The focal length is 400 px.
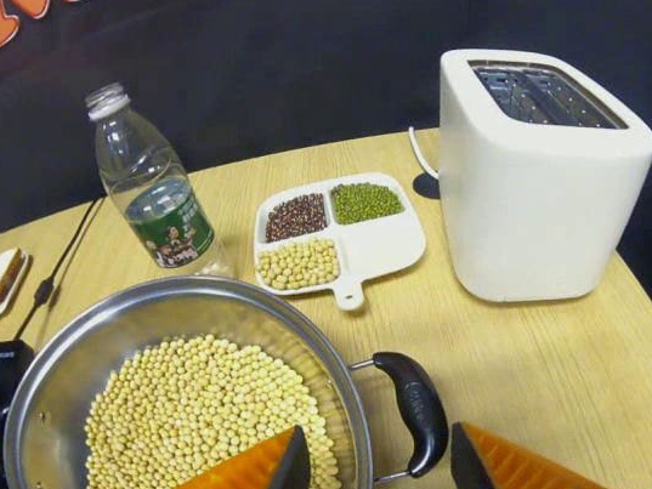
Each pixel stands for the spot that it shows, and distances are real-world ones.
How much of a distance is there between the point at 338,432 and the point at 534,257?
0.18m

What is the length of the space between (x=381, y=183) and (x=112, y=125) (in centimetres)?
28.8

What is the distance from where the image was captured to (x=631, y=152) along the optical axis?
0.18 m

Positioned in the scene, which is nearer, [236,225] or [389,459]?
[389,459]

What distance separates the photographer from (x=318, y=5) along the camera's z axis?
444 mm

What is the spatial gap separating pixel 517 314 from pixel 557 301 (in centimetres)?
3.9

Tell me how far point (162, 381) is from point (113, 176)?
0.17m

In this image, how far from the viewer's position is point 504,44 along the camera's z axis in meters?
0.48

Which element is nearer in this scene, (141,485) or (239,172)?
(141,485)

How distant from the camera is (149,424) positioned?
0.24 m

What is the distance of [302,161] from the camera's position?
0.54 meters

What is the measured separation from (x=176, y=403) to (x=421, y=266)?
0.24m

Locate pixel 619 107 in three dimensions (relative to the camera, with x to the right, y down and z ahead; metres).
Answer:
(0.201, -0.120, 0.214)

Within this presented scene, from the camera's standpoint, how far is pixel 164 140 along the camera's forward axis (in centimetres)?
28.0

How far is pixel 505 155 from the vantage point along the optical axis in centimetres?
20.1

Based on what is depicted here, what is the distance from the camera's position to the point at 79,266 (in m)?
0.45

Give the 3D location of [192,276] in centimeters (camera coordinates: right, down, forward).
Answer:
(-9.3, 2.2, 26.7)

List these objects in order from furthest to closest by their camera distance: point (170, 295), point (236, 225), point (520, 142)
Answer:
point (236, 225) > point (170, 295) > point (520, 142)

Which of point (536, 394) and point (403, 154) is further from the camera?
point (403, 154)

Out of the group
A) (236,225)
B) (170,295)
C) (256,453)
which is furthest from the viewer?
(236,225)

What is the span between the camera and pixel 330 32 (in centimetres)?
47.7

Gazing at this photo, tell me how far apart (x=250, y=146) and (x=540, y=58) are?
17.04 inches

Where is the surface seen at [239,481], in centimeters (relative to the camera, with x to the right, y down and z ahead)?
(-2.8, 7.9, 9.8)
